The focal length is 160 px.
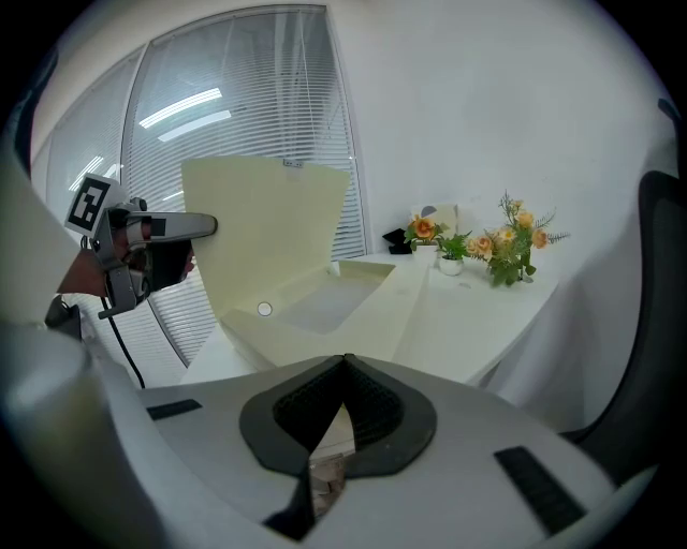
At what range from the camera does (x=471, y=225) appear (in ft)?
1.581

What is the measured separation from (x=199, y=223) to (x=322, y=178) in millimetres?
209

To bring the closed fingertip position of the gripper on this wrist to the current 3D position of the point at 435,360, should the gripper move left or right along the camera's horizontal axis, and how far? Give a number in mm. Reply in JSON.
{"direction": "right", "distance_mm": 112}

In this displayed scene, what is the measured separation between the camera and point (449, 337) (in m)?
0.190

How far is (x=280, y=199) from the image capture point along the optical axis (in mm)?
224

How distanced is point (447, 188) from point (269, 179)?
0.631 meters

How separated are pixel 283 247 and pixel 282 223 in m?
0.040

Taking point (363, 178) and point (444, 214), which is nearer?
point (444, 214)

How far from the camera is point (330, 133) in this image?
1.861 feet

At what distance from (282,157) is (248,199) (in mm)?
523

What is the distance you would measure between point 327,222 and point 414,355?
27.6cm

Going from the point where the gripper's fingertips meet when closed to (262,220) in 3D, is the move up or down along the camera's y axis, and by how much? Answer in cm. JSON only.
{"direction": "up", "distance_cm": 13.0}

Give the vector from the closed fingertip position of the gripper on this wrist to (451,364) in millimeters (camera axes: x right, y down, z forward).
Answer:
(127, 50, 44)

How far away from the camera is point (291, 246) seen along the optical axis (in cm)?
27.2

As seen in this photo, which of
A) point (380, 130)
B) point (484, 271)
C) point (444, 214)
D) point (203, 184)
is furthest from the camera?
point (380, 130)

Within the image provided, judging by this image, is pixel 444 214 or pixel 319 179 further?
pixel 444 214

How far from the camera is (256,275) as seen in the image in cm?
23.5

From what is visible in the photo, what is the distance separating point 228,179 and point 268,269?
0.146 metres

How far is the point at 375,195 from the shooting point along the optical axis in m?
0.640

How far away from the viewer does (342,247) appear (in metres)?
0.703

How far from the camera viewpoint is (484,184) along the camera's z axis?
1.279 feet

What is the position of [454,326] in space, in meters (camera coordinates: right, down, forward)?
(0.161, 0.078, 0.206)

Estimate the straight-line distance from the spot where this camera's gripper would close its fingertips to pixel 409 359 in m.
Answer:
0.119

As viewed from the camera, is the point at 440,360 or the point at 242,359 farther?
the point at 242,359

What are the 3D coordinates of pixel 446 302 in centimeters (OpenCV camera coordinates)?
(18.7, 5.4, 26.9)

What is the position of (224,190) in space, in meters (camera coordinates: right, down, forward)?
(-0.149, -0.103, 0.161)

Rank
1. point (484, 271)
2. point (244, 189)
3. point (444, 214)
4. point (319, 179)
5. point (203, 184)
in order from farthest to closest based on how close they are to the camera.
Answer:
1. point (444, 214)
2. point (484, 271)
3. point (319, 179)
4. point (244, 189)
5. point (203, 184)
